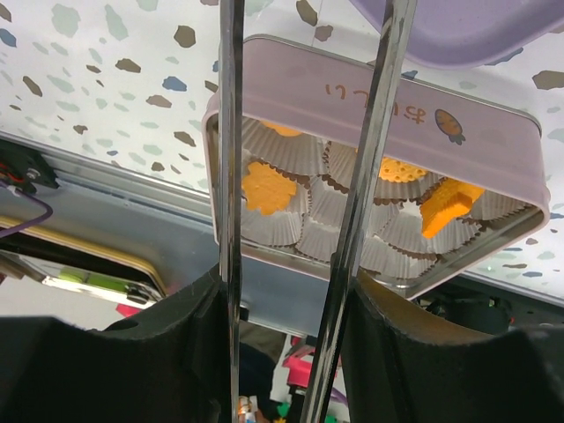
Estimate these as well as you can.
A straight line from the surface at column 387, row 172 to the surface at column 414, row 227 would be 5.7 cm long.
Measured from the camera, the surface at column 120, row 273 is 60.9 cm away.
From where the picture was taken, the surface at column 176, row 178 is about 34.6 cm away.
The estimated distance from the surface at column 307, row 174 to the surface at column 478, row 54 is 11.3 cm.
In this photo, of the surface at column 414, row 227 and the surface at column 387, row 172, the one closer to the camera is the surface at column 387, row 172.
